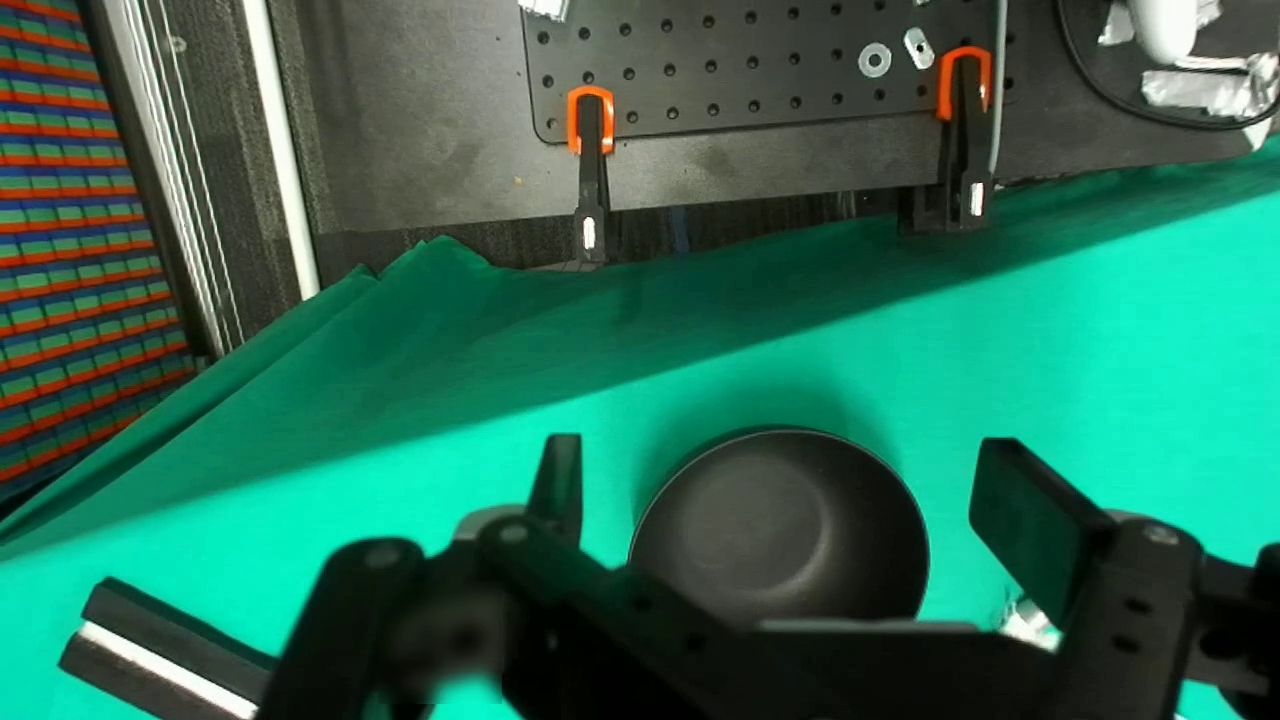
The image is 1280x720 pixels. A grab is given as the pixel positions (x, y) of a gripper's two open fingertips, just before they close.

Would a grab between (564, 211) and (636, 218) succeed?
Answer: Yes

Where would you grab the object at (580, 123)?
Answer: [[555, 156], [628, 156]]

